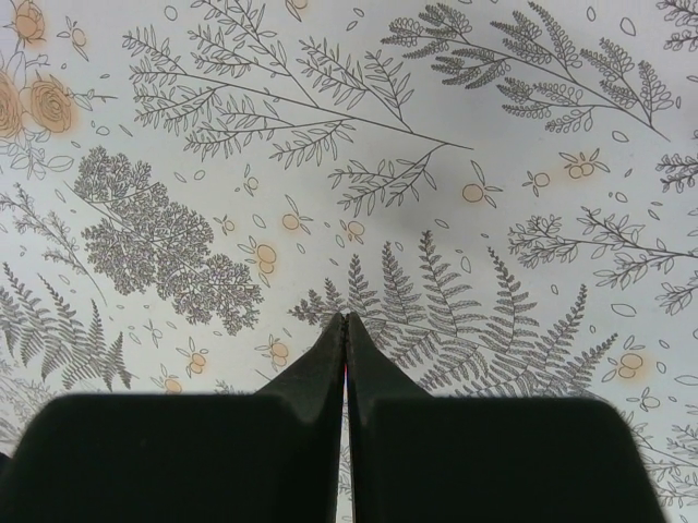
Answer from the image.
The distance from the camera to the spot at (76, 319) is 291 millimeters.
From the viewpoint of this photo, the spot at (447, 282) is 203 millimeters away.
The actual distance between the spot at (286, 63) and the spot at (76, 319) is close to 228 millimeters.
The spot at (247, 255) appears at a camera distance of 230 millimeters.
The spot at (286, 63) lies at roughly 185 millimeters from the camera.
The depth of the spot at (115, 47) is 204 millimeters.
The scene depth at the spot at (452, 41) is 164 millimeters.
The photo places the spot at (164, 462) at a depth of 31 millimeters.
